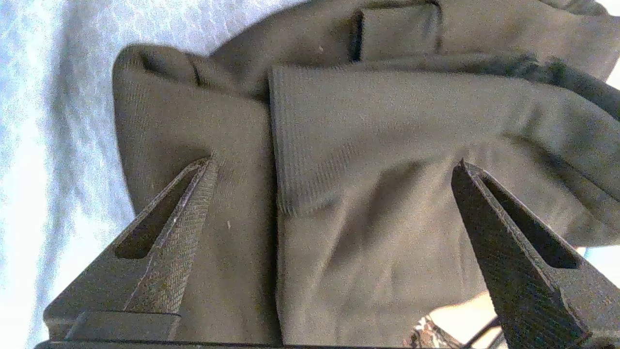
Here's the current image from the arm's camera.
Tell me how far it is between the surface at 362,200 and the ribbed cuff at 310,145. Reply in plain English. Close to 2.2 inches.
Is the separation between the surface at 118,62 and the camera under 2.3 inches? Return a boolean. False
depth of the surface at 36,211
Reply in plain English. Somewhere near 4.6 inches.
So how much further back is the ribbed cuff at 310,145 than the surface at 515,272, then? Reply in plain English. Around 2.4 inches, I think.
